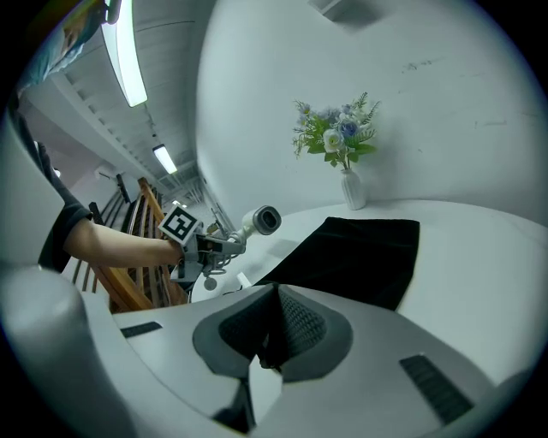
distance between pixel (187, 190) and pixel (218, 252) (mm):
4535
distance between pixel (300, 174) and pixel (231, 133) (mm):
679
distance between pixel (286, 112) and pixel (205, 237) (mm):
533
